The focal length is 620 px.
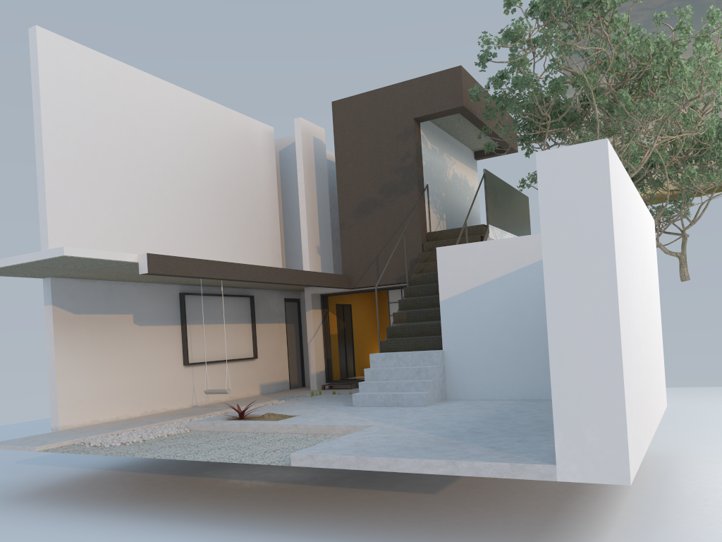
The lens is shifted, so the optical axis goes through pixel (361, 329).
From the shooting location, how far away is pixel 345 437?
6.25 meters

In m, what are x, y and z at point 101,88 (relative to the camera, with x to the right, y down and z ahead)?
(-4.10, -3.80, 9.82)

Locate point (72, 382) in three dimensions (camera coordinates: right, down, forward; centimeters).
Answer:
(-421, 76, 907)

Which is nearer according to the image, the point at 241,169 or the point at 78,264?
the point at 78,264

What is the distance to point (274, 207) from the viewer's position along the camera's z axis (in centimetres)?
1362

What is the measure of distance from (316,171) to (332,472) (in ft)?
25.2

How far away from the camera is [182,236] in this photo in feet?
36.6

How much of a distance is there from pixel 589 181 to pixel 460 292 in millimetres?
4732

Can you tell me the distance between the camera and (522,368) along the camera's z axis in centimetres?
858

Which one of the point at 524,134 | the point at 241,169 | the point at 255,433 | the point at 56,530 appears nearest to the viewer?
the point at 56,530

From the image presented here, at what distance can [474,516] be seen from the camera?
588 cm

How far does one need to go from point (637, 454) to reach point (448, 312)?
465 centimetres

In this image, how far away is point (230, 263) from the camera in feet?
30.5

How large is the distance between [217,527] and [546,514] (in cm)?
313

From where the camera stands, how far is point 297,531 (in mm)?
5765

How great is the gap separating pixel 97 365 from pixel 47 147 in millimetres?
3240

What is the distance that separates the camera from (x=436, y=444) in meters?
5.55

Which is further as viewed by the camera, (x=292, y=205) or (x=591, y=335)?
(x=292, y=205)

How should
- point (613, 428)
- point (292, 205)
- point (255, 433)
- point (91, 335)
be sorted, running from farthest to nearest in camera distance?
point (292, 205) > point (91, 335) > point (255, 433) > point (613, 428)

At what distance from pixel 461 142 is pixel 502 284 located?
6.29 m

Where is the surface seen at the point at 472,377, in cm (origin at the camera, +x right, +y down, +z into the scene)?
(160, 69, 893)

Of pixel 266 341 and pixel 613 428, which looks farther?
pixel 266 341

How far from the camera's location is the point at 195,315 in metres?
11.3
